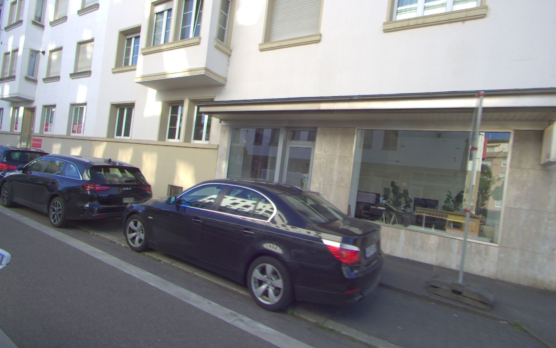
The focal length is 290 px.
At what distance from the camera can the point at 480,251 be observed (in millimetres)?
5587

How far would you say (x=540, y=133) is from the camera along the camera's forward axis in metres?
5.27

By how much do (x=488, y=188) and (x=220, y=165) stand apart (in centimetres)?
981

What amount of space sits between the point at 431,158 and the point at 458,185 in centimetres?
140

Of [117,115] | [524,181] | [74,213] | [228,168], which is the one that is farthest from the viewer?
[117,115]

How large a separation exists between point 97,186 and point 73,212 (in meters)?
0.68

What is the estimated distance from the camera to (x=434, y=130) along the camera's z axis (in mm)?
6182

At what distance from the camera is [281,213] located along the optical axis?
11.9 ft

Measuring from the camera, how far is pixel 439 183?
452 inches

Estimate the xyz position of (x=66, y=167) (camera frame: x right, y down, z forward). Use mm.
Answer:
(-4610, -129, 6285)

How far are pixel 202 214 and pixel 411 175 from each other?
10.3 m

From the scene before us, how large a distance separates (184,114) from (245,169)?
9.68 feet

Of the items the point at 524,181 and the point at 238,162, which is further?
the point at 238,162

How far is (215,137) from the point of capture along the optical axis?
9.56 meters

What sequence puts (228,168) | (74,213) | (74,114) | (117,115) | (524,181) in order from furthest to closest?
(74,114) > (117,115) > (228,168) > (74,213) > (524,181)

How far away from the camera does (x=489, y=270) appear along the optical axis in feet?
18.0

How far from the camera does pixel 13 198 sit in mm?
7161

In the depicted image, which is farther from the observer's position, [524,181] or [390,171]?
[390,171]

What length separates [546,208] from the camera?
5.16 meters

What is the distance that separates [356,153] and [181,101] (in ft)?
22.3

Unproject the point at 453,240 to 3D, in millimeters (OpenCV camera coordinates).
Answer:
(3605, 1309, 5824)

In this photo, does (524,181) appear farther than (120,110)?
No

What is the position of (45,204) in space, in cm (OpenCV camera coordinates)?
(-506, 65, 624)
